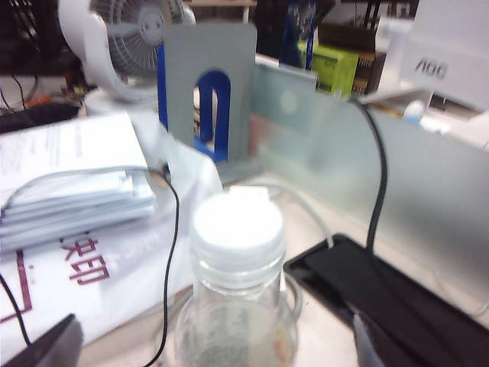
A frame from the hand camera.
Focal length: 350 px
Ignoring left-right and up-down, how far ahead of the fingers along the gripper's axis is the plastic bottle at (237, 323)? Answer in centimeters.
3.3 cm.
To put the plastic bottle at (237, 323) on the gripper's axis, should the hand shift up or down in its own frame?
Down.
